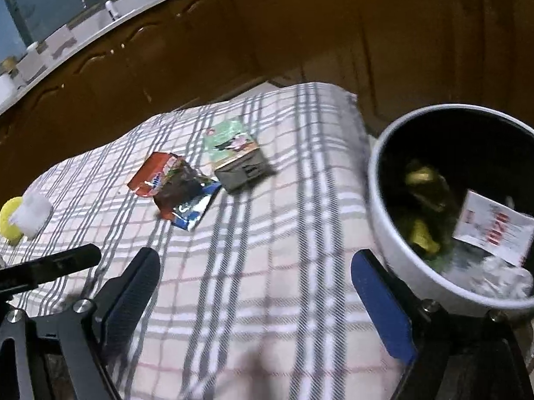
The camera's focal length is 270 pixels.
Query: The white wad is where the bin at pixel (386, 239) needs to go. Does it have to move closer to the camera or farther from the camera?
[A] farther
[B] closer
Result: A
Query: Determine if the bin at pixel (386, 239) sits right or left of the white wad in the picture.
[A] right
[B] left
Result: A
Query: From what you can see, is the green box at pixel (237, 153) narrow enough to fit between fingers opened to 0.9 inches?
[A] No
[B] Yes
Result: A
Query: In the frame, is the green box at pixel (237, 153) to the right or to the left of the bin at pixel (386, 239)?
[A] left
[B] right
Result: A
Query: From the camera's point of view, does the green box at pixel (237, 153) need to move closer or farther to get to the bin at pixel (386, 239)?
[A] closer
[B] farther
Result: A
